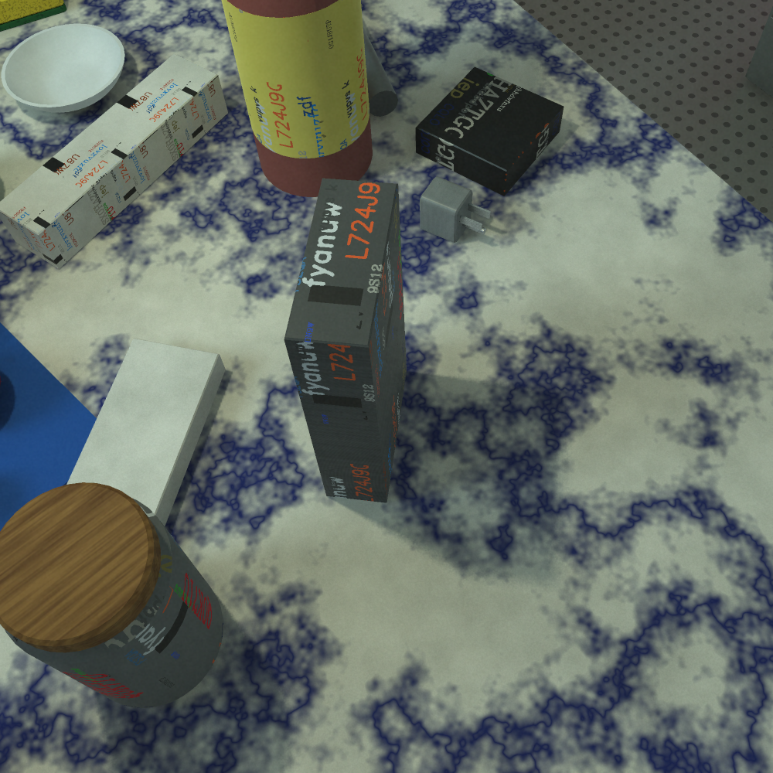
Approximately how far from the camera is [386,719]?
0.455 m

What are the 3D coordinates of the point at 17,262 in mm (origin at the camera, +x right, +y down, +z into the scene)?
(-270, -91, 623)

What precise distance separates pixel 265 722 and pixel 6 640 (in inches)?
6.23

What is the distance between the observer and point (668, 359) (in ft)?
1.830

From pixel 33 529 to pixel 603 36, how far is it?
1.934 m

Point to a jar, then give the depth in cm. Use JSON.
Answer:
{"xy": [107, 596], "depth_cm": 35.6}

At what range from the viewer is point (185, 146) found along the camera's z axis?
0.667 m

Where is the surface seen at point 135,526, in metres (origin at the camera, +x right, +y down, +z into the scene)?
(-0.109, 0.061, 0.371)

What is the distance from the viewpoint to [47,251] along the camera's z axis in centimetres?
60.1

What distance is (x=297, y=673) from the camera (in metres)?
0.469

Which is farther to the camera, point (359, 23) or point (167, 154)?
point (167, 154)

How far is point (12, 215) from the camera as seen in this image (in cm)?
59.4

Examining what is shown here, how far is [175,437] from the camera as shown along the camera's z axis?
522mm

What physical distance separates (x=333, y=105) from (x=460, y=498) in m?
0.276

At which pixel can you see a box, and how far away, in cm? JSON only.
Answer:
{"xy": [113, 161], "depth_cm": 61.6}

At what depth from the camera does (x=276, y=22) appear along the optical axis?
0.511 m

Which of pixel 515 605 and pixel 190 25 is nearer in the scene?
pixel 515 605

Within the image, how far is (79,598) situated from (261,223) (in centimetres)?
34.8
